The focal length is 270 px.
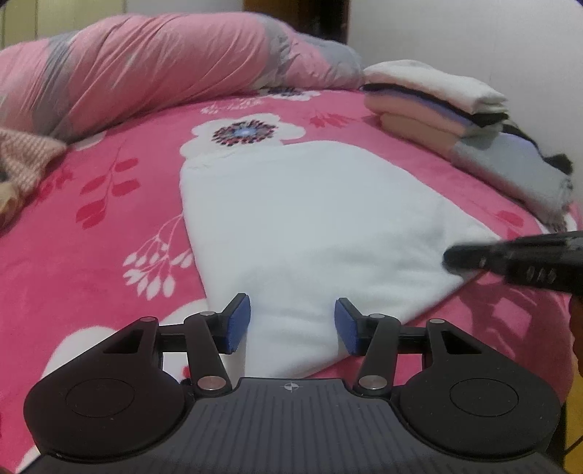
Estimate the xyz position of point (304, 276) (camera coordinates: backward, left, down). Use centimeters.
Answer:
(-16.8, -0.7, 2.1)

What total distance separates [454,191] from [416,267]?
0.736 feet

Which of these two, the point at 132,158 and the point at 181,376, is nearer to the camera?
the point at 181,376

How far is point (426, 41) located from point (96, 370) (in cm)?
180.2

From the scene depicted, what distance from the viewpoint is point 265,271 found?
0.554ft

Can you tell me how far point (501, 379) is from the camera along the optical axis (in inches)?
2.01

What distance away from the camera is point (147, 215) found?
0.28m

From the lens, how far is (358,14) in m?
1.44

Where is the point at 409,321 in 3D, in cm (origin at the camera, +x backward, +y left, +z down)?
(-17.1, -8.0, 5.5)

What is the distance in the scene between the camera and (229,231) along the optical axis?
0.673ft

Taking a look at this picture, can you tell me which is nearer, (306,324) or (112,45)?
(306,324)

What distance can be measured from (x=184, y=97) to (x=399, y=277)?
687 mm

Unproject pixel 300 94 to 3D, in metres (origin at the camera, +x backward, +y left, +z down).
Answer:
(-0.783, -0.024, -0.463)

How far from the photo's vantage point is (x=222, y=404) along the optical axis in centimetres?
5.4

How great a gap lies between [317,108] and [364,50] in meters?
1.45

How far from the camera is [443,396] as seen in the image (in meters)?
0.05

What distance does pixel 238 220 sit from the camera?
0.707 ft

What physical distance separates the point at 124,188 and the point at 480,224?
0.44 m

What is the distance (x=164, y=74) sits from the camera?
0.52m

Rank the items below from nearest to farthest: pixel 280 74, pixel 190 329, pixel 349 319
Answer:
pixel 190 329
pixel 349 319
pixel 280 74

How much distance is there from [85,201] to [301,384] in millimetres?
398

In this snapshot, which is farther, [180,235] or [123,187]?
[123,187]

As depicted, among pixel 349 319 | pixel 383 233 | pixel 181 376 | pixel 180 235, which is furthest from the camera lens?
pixel 180 235
